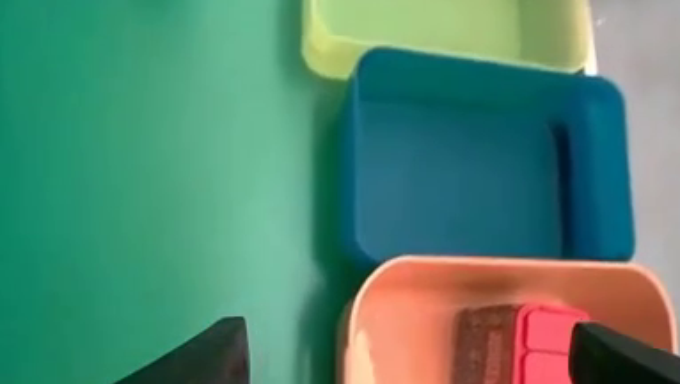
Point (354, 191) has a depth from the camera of 0.322 m.
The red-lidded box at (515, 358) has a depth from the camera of 0.299 m.
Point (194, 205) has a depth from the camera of 0.357 m.
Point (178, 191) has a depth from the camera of 0.356 m.
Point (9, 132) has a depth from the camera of 0.339 m.
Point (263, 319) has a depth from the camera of 0.354 m.
